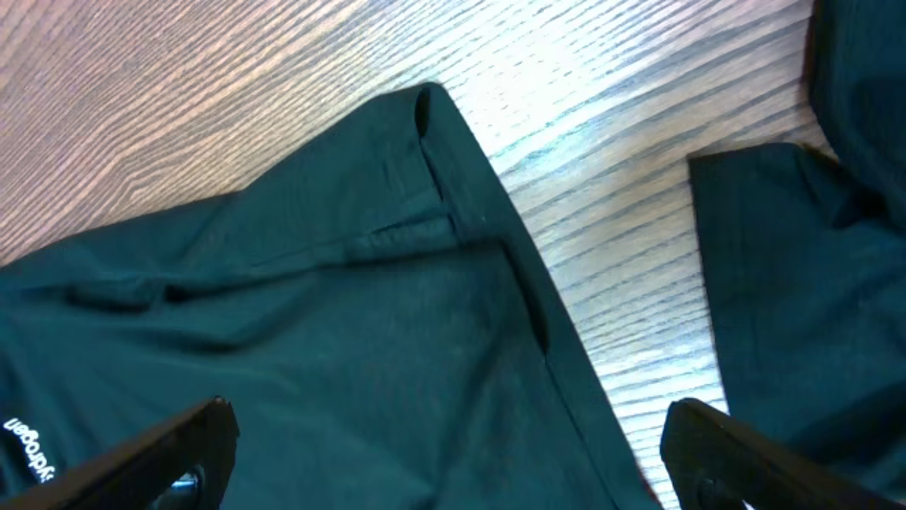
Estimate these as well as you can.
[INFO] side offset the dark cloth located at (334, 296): left by 2.6 in
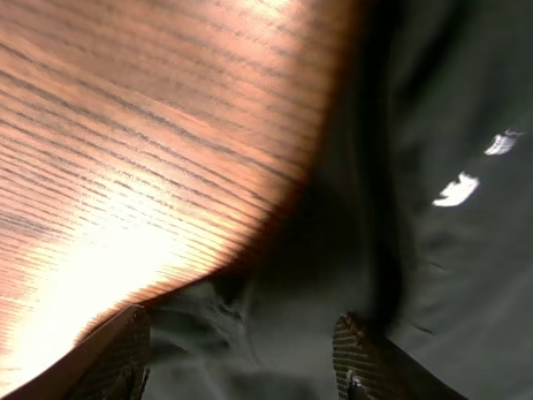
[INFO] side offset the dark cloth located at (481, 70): right by 3.5 in
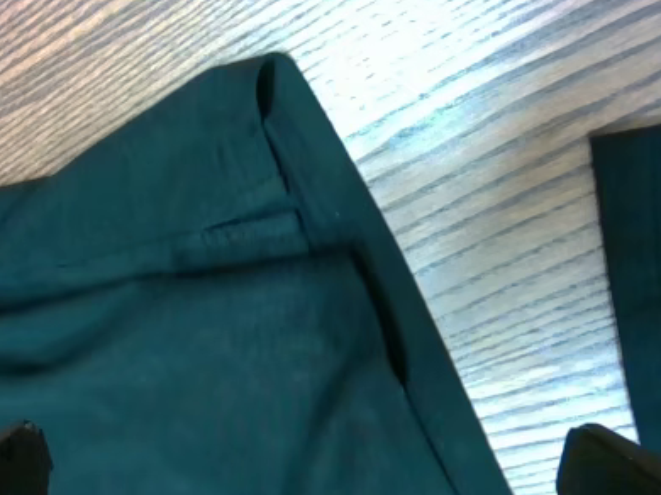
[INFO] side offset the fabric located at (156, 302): left by 2.8 in
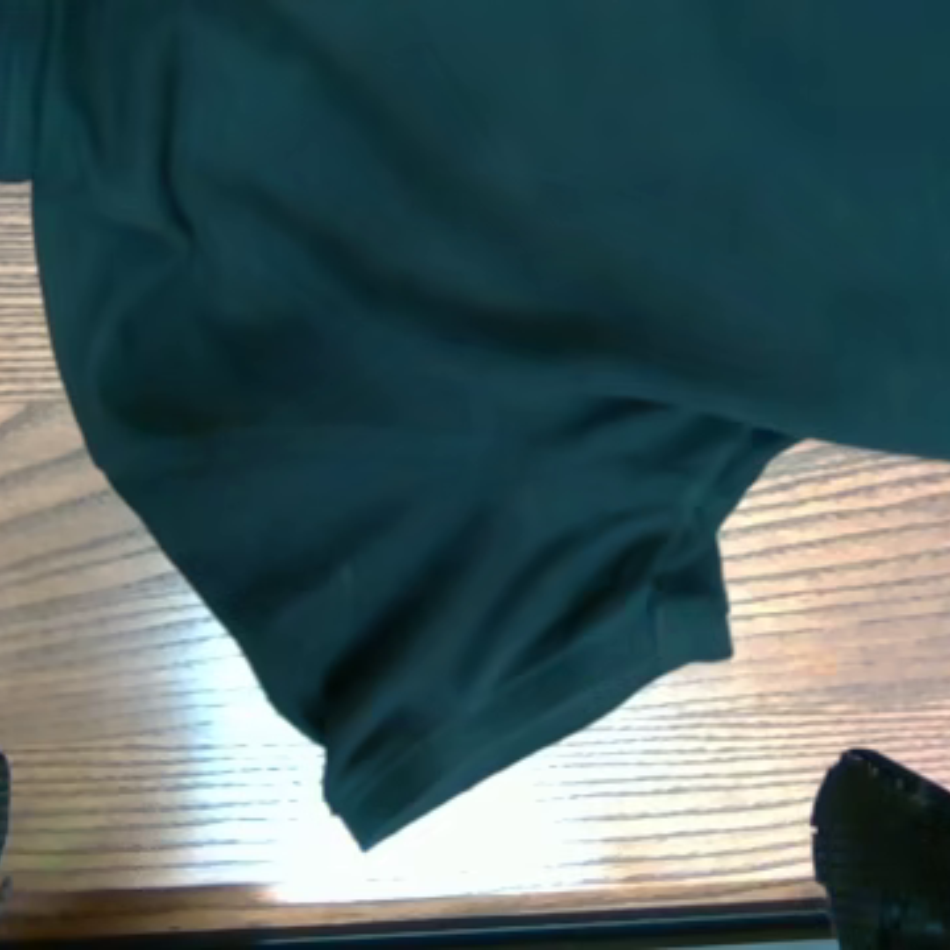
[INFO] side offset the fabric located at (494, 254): right by 0.9 in
